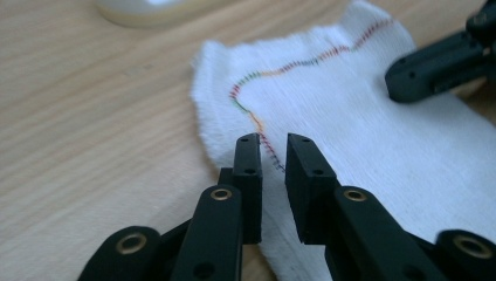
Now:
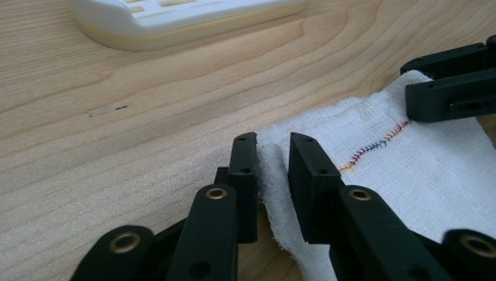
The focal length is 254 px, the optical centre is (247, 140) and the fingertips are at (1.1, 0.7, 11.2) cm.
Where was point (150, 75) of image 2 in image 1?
[164, 42]
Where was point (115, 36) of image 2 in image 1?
[132, 16]
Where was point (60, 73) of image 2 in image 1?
[97, 50]
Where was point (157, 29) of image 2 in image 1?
[163, 5]
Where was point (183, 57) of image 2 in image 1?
[187, 27]
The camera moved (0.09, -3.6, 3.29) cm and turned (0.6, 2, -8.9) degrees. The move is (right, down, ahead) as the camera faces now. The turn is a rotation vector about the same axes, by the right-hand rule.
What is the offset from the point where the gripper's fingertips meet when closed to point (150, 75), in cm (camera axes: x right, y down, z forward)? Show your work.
Match in image 1: (164, 42)
Lens distortion: small
Corrected for the turn = (164, 42) rotated by (-0.6, -2, 8.9) degrees = (171, 32)
Shift in y = 32 - 75 = -43 px
Pixels from centre = 32 - 140 = -108 px
Depth = (focal length * move down - pixels from centre * move ahead) / shift = (254 * (-3.6) - (-108) * 3.29) / (-43) = (-914.4 - (-355.32)) / (-43) = -559.08 / (-43) = 13.0 cm
Right of the camera = (x - centre x) * depth / focal length = (150 - 247) * 13.0 / 254 = -5.0 cm
Down from the camera = (y - centre y) * depth / focal length = (75 - 140) * 13.0 / 254 = -3.3 cm
From the fingertips = (right, down, depth) - fingertips = (-5.0, -3.3, 13.0) - (1.1, 0.7, 11.2) = (-6.1, -4.0, 1.8) cm
Would the fingertips close on that exact spot? no
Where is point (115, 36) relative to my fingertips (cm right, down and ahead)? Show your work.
Match in image 1: (132, 16)
Lens distortion: small
Corrected for the turn = (132, 16) rotated by (-0.6, -2, 8.9) degrees = (143, 0)
Shift in y = 0 - 36 = -36 px
Pixels from centre = 0 - 140 = -140 px
Depth = (focal length * move down - pixels from centre * move ahead) / shift = (254 * (-3.6) - (-140) * 3.29) / (-36) = (-914.4 - (-460.6)) / (-36) = -453.8 / (-36) = 12.6 cm
Right of the camera = (x - centre x) * depth / focal length = (115 - 247) * 12.6 / 254 = -6.5 cm
Down from the camera = (y - centre y) * depth / focal length = (36 - 140) * 12.6 / 254 = -5.2 cm
From the fingertips = (right, down, depth) - fingertips = (-6.5, -5.2, 12.6) - (1.1, 0.7, 11.2) = (-7.6, -5.9, 1.4) cm
Would the fingertips close on that exact spot? no
